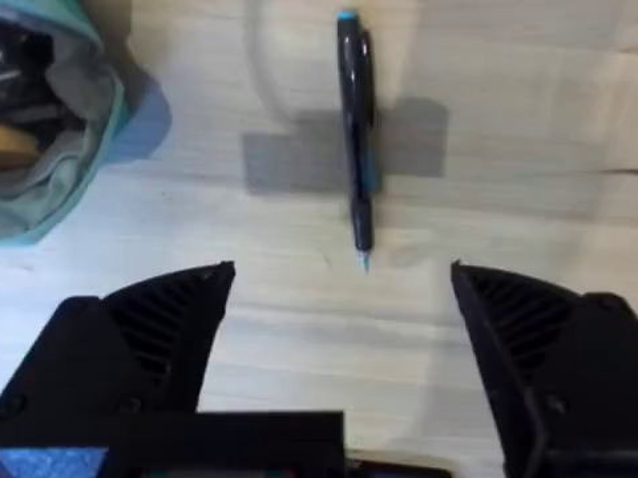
distance from camera to the surface at (597, 177)? Answer in a sentence. It's 26.0 centimeters away.
For the log: distance between the surface at (597, 177) and the surface at (577, 174)? Tell me briefly. Around 1.1 centimeters.
Depth-wise, the surface at (112, 210) or the surface at (618, 43): which comes first? Tell me briefly. Closer: the surface at (618, 43)
What distance is the surface at (577, 174) from the camera at? Tell me briefly. About 26.0 centimeters.
